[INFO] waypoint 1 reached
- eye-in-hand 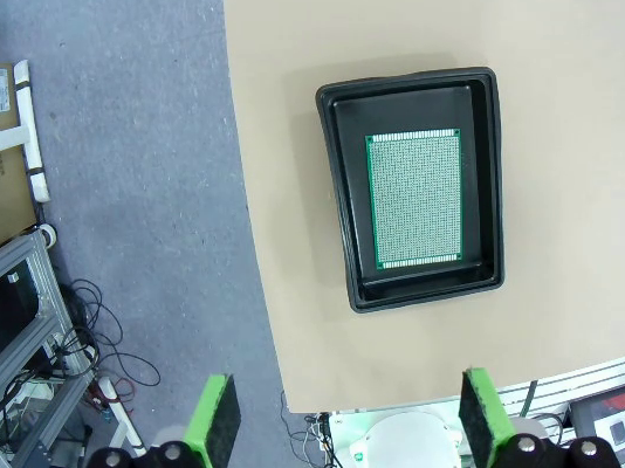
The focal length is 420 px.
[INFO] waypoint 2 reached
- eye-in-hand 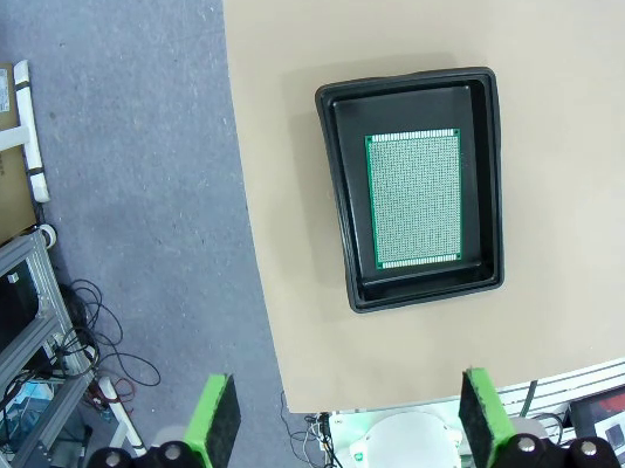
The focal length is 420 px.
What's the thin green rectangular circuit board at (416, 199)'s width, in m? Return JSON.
{"value_m": 0.078}
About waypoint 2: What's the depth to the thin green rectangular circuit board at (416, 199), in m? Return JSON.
{"value_m": 0.356}
